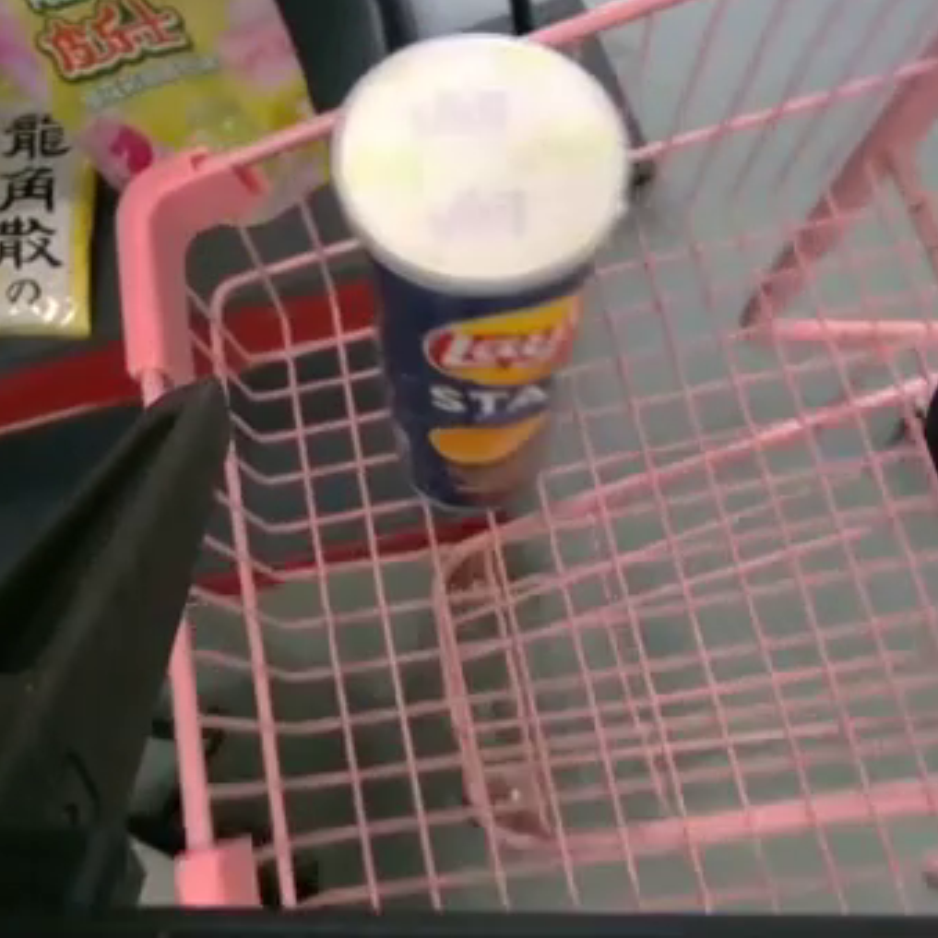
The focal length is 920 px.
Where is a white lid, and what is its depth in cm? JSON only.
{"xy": [480, 134], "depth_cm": 20.4}
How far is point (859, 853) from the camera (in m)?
0.854
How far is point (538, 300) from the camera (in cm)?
21.0
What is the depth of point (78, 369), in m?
0.542
